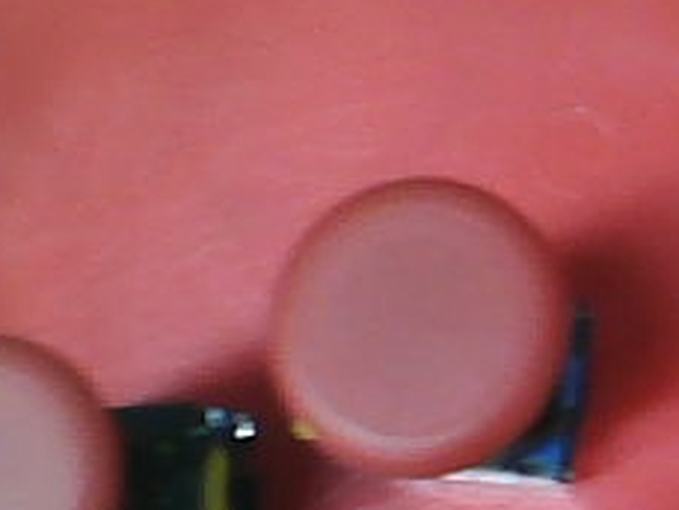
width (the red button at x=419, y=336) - 3.6 cm.
